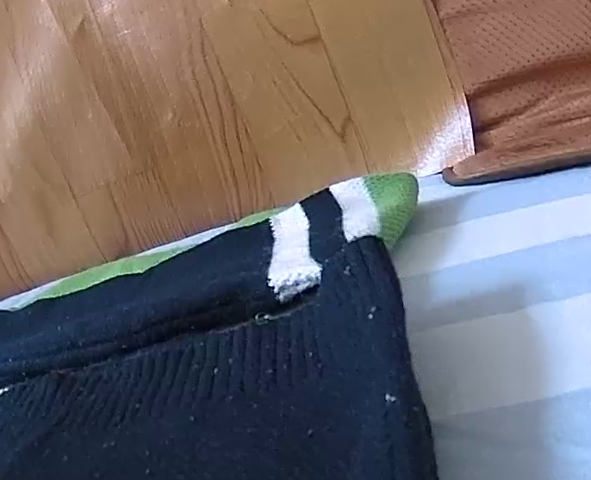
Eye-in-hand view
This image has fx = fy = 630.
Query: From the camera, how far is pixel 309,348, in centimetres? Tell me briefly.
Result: Relative to the camera, pixel 309,348 sits at a depth of 22.2 centimetres.
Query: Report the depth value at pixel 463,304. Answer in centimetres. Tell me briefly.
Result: From the viewpoint of this photo, pixel 463,304 is 26.4 centimetres away.
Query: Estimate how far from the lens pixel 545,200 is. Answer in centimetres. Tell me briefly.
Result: The z-distance from the camera to pixel 545,200 is 34.7 centimetres.
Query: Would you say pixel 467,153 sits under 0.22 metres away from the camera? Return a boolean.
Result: False
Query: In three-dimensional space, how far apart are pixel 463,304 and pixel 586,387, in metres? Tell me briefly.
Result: A straight line from pixel 463,304 to pixel 586,387 would be 0.083 metres long.
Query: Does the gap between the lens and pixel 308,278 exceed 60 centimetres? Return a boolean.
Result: False
